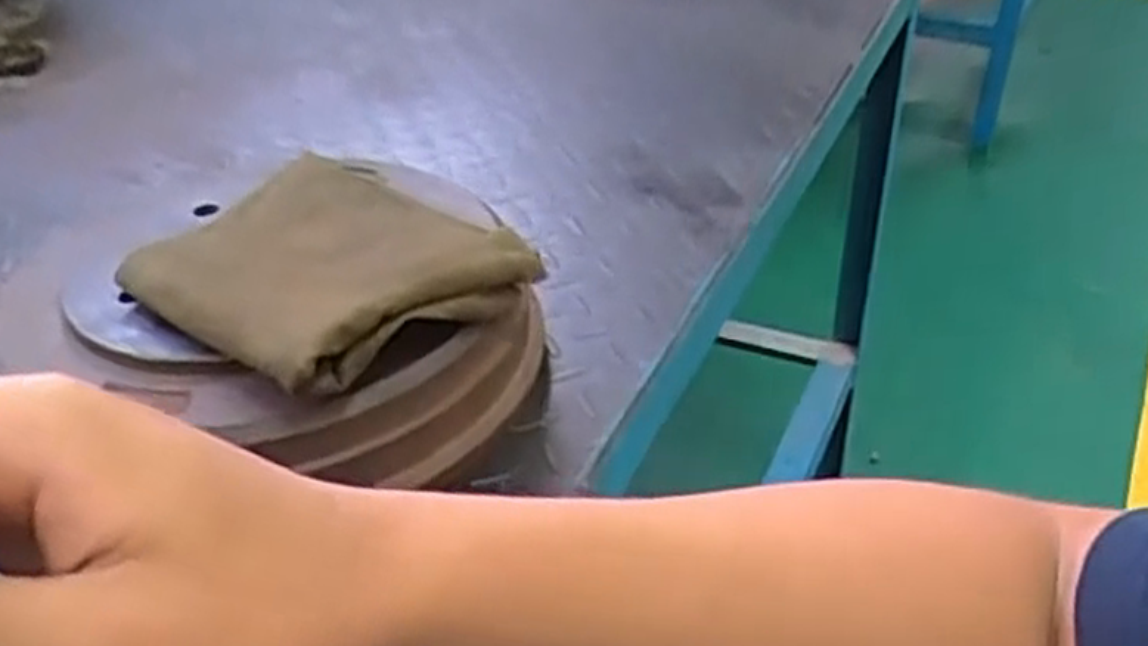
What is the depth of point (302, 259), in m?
0.48
